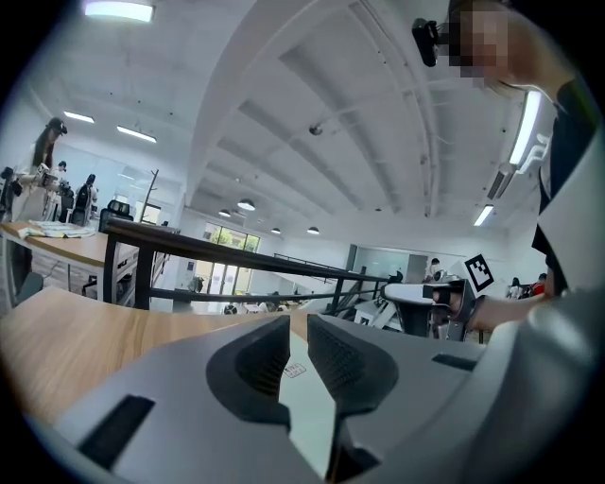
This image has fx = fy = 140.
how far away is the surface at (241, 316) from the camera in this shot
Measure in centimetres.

Around 55.0 cm

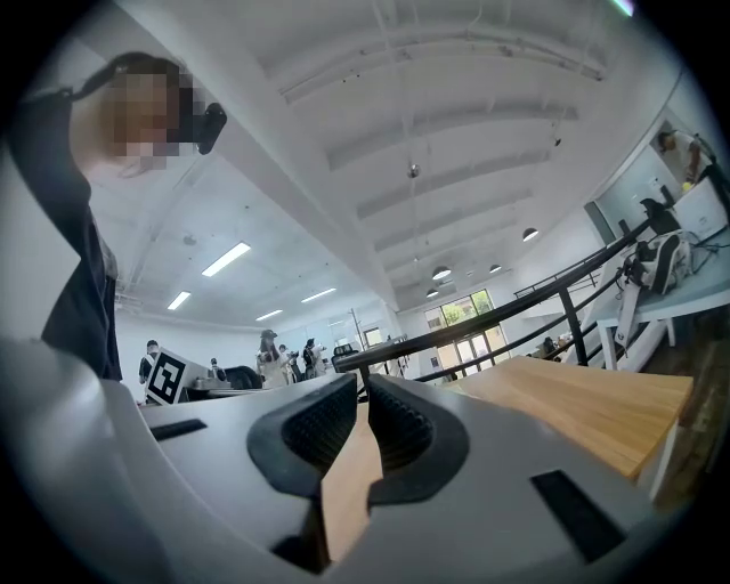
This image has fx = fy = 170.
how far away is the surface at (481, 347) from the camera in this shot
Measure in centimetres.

Around 720.7 cm

